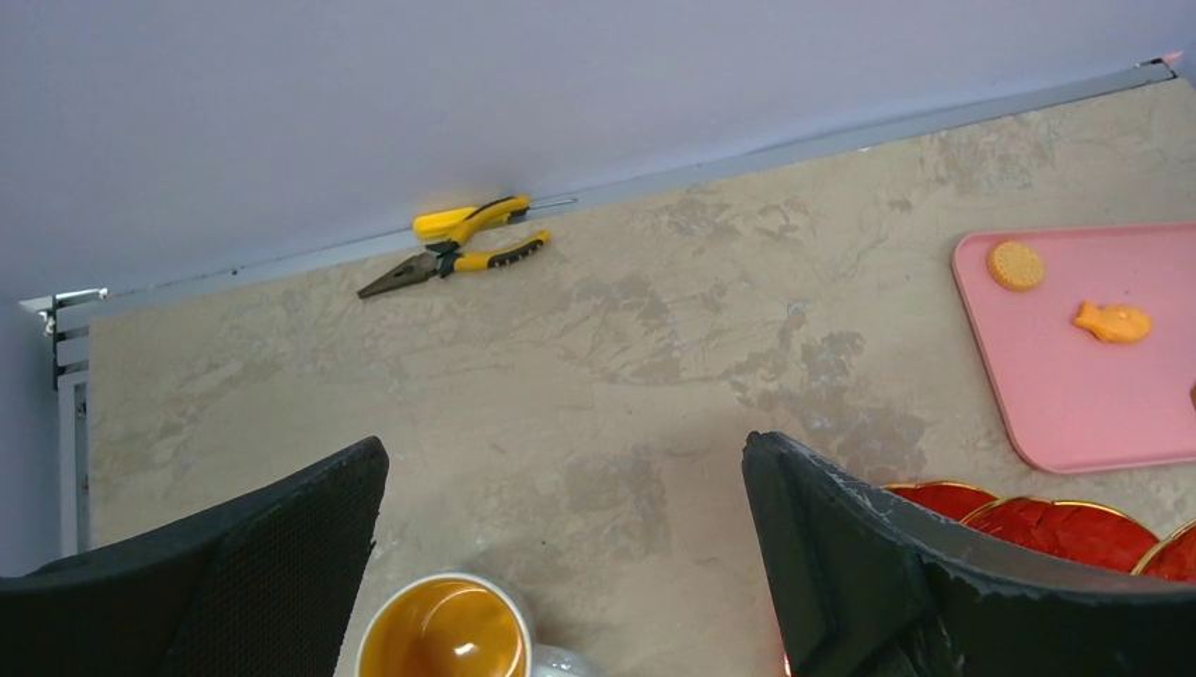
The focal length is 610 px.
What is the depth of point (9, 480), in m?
0.417
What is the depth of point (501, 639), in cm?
40.3
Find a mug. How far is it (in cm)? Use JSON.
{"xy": [450, 628], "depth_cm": 40.1}
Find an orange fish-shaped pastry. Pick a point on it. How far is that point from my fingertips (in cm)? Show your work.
Where the fingertips would meet: at (575, 447), depth: about 14.8 cm
Orange fish-shaped pastry: at (1119, 323), depth: about 52.5 cm
Forward = object depth - fingertip depth = 52.5 - 14.8 = 37.7 cm
Right of the fingertips: about 45.6 cm
Down from the fingertips: about -4.3 cm
Distance = sqrt(forward^2 + right^2 + down^2) = sqrt(37.7^2 + 45.6^2 + (-4.3)^2) = 59.3 cm
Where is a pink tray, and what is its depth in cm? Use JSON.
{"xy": [1093, 401], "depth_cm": 50.7}
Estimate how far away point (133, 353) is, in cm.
46.3
